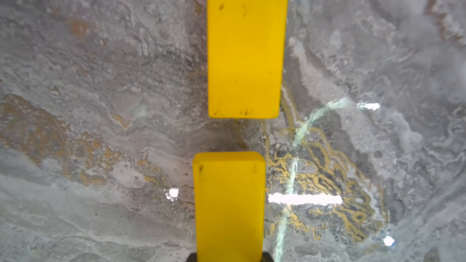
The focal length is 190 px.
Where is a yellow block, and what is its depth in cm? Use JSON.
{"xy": [245, 13], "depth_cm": 6.9}
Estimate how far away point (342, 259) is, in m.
0.119
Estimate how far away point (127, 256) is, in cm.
11.4
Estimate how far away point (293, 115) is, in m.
0.094
